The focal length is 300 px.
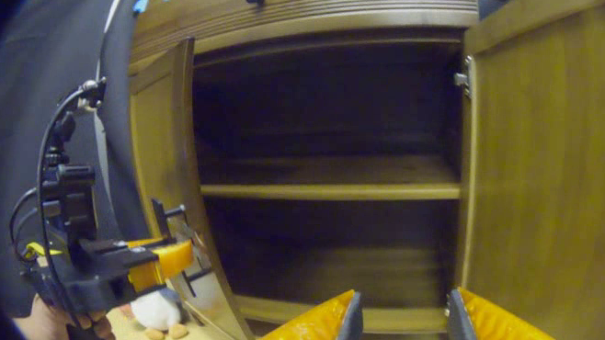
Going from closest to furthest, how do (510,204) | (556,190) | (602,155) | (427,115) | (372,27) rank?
(602,155) < (556,190) < (510,204) < (372,27) < (427,115)

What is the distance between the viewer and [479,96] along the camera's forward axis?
0.853 feet

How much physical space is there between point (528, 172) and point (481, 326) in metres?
0.152

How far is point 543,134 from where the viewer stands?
149 millimetres

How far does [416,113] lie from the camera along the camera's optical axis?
0.598 meters

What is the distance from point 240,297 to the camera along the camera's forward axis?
56.5 centimetres

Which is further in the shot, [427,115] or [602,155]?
[427,115]

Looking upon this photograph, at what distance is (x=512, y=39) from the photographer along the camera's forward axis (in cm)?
17.4

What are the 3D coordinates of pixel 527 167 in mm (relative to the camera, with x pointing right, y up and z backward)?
(168, 3, -175)

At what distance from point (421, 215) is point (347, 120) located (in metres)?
0.307

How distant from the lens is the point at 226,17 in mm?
370

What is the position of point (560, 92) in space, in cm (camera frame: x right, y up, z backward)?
(15.4, 6.0, -12.4)

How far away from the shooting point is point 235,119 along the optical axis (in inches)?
28.55

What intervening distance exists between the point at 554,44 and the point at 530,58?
35mm

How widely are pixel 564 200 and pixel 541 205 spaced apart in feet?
0.096

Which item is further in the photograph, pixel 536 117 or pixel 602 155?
pixel 536 117

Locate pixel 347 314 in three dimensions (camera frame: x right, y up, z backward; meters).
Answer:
(0.016, -0.077, -0.123)

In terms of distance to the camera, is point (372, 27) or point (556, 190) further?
point (372, 27)

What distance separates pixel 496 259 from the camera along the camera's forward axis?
0.756 ft

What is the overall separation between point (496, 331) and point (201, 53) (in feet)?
1.538

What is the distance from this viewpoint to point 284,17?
1.121 feet

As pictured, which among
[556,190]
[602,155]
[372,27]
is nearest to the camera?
[602,155]

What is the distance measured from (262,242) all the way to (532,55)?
0.762m
